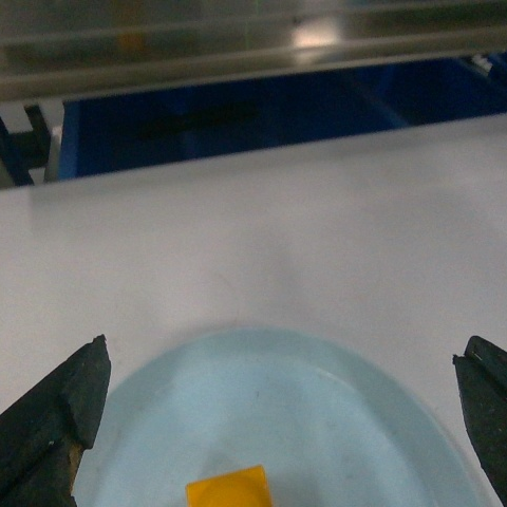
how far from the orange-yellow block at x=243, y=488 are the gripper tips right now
The fingertips are 7.1 centimetres from the orange-yellow block at x=243, y=488.
